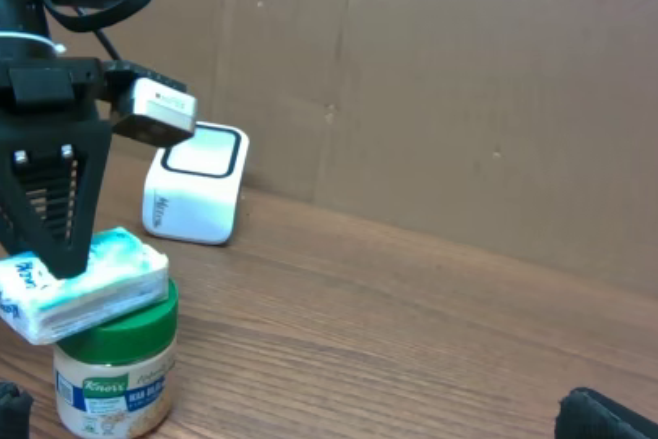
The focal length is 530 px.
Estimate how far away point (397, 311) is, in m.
0.47
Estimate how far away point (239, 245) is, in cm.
53.6
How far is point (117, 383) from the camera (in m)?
0.27
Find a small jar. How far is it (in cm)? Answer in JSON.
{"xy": [114, 360], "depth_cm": 26.4}
